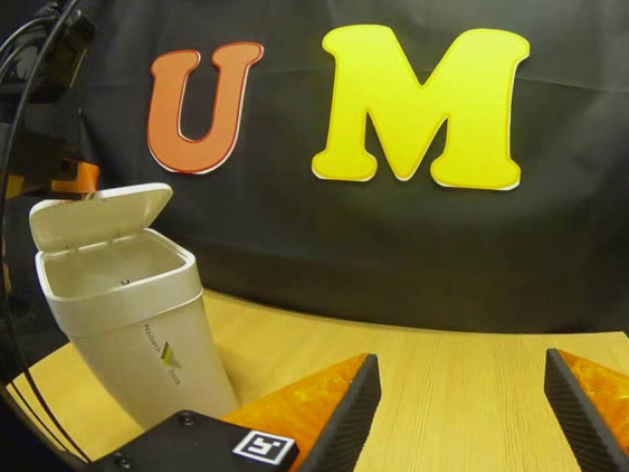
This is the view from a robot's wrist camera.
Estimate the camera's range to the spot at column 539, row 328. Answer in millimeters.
610 millimetres

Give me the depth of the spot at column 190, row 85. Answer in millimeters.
718 millimetres

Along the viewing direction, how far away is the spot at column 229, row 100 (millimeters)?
691 millimetres

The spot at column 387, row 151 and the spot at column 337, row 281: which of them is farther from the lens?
the spot at column 337, row 281

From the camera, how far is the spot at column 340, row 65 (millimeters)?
583 millimetres

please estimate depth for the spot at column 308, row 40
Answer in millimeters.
601 millimetres

